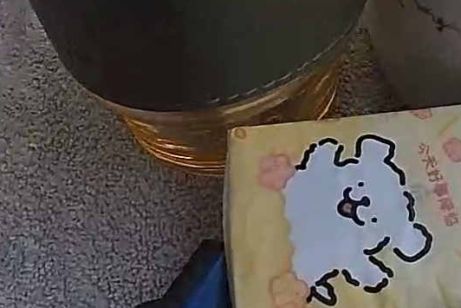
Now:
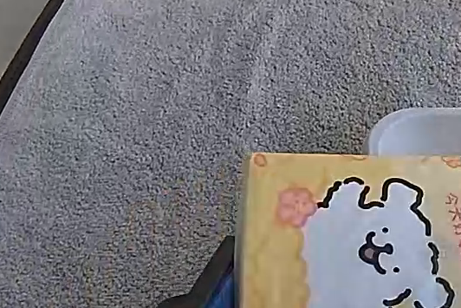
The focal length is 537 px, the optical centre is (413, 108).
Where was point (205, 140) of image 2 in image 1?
out of view
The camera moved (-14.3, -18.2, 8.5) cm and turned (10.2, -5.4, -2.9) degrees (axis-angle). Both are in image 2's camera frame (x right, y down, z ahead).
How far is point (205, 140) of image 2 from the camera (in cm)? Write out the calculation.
Same point in image 1: out of view, so can't triangulate
Depth ≈ 25.7 cm
